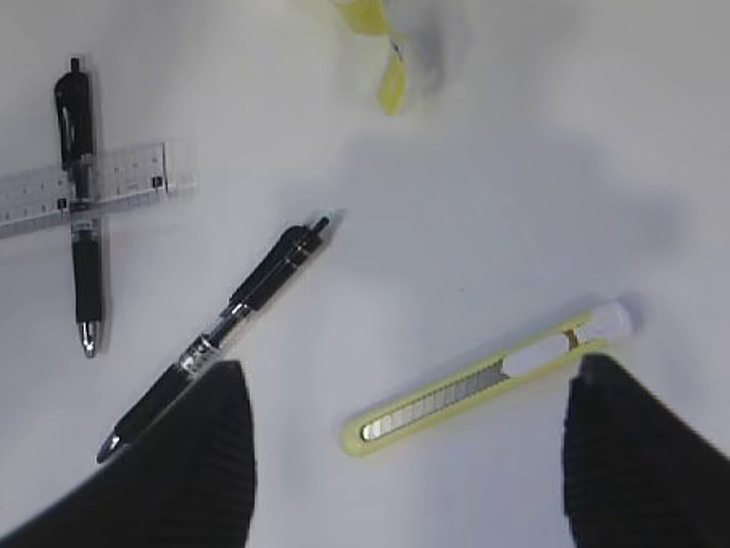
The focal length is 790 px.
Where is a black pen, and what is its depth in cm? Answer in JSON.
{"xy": [215, 337], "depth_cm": 34.9}
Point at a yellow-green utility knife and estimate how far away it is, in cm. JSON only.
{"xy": [489, 381], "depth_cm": 31.5}
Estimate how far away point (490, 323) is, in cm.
32.8
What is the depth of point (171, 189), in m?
0.378
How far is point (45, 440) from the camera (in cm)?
36.9
